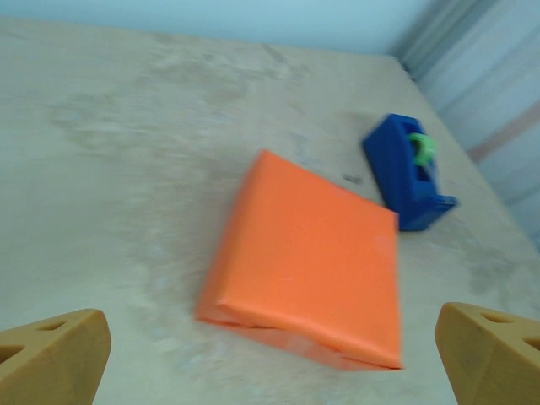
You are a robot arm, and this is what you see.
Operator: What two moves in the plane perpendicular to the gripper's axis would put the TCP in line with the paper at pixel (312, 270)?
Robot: The alignment correction needed for the paper at pixel (312, 270) in the gripper's frame is 3.4 cm to the right and 9.2 cm down.
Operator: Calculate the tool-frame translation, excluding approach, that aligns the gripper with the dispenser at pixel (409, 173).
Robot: Move 17.9 cm to the right and 8.1 cm down.
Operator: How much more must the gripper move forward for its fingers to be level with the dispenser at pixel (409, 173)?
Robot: That'd be 32.3 cm.
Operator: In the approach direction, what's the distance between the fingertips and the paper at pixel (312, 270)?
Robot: About 14.1 cm along the axis.
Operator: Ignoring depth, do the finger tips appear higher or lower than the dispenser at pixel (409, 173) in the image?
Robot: In the image, the finger tips appear lower than the dispenser at pixel (409, 173).
